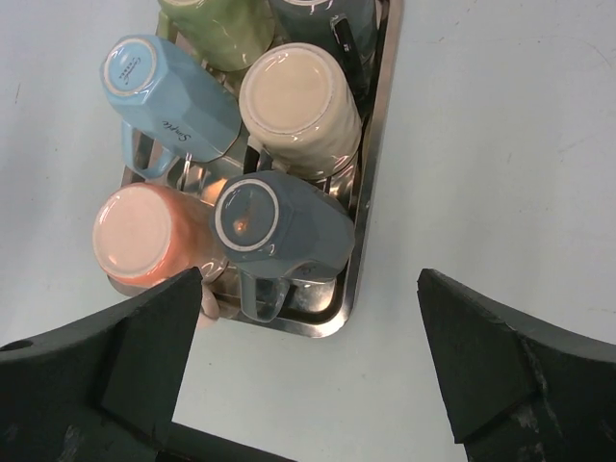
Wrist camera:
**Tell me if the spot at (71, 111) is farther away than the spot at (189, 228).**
yes

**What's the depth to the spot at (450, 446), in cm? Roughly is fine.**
30 cm

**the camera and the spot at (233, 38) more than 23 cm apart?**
yes

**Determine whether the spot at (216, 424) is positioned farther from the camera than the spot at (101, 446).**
yes

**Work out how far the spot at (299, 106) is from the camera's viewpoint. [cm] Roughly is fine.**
27 cm

